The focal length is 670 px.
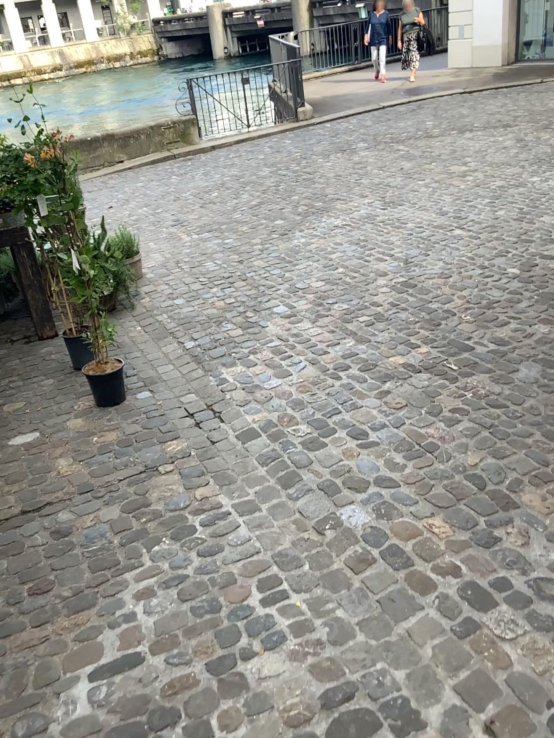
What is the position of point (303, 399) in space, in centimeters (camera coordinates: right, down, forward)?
(13, 14, 318)

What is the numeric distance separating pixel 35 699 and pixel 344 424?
159 cm

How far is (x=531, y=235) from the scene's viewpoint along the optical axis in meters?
4.83

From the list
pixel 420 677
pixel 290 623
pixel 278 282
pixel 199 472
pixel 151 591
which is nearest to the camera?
pixel 420 677

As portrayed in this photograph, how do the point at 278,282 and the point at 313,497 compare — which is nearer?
the point at 313,497

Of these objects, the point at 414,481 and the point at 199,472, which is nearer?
the point at 414,481

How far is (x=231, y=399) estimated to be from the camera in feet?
10.8

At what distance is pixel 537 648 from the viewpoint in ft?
5.84

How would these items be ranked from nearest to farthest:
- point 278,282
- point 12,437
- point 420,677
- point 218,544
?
point 420,677 → point 218,544 → point 12,437 → point 278,282

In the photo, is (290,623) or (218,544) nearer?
(290,623)

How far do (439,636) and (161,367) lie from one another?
229cm

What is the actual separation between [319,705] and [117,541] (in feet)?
3.22

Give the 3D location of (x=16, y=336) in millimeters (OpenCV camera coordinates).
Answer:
(-1780, -224, 4562)

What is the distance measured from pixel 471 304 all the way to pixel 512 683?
2544 mm

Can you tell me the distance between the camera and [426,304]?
13.1 ft

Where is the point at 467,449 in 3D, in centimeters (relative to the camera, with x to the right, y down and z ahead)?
(74, 32, 264)

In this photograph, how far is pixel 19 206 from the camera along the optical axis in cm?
350

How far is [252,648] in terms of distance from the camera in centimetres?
189

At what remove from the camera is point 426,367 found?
3.29m

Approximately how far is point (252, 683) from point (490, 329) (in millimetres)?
2387

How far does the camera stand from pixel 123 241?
3278mm

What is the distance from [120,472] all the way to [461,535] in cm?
140

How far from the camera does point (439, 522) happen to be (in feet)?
7.45
